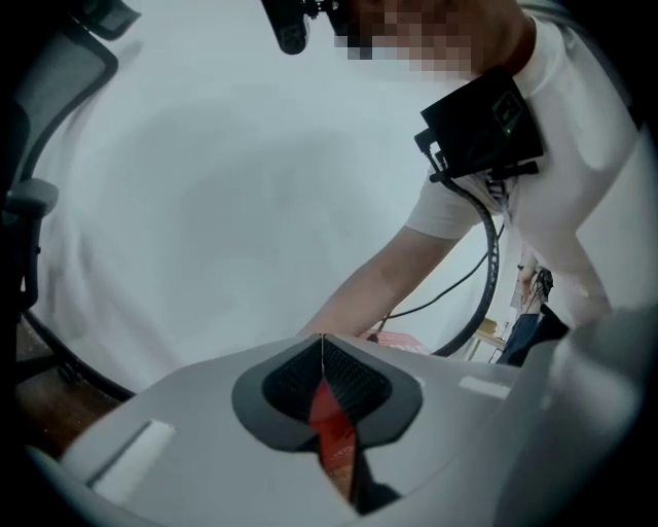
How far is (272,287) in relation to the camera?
1.125ft

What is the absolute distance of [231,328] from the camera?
30.8 cm

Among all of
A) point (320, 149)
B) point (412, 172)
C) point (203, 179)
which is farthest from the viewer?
point (412, 172)

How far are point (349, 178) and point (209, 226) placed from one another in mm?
355

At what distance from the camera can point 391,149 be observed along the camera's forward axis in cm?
42.5

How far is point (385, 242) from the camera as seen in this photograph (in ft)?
1.469

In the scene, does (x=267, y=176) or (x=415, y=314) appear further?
(x=415, y=314)

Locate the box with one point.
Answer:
[330, 416]

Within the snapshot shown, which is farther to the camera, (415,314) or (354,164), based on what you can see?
(415,314)

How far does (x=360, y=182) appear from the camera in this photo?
399 millimetres

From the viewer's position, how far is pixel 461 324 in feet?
2.840

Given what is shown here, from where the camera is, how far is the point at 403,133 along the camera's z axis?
0.439m

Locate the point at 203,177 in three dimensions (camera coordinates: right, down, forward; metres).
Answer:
(-0.265, -0.179, 0.245)

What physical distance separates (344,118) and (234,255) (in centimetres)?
46.6

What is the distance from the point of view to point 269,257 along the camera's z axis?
332 mm

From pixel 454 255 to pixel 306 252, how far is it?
0.735 m

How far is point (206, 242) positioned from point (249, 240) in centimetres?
9.1

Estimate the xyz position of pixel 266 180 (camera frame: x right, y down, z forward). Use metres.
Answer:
(-0.140, -0.182, 0.304)
